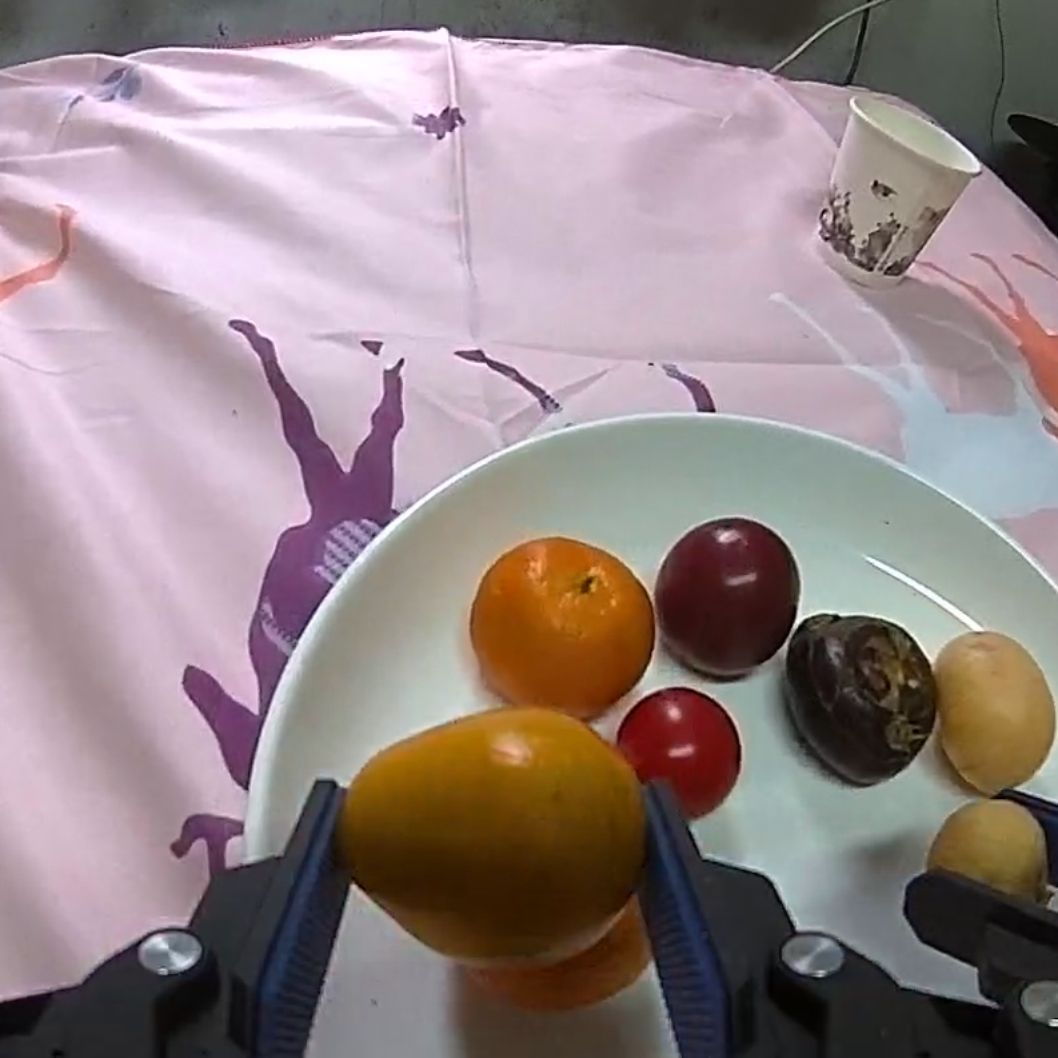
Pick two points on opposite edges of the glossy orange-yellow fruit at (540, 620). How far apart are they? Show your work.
Real span ≈ 4.4 cm
Edges: (471, 607), (655, 643)
Apparent span = √((655 - 471)² + (643 - 607)²) = 187 px
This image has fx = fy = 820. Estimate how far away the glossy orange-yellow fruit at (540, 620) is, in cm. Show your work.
Distance = focal length × real span / apparent span = 820 × 4.4 / 187 = 19.3 cm
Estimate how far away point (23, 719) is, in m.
0.193
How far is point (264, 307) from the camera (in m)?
0.294
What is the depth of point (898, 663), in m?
0.198
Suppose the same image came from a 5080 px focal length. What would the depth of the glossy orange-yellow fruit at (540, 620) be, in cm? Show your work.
Distance = focal length × real span / apparent span = 5080 × 4.4 / 187 = 119.5 cm
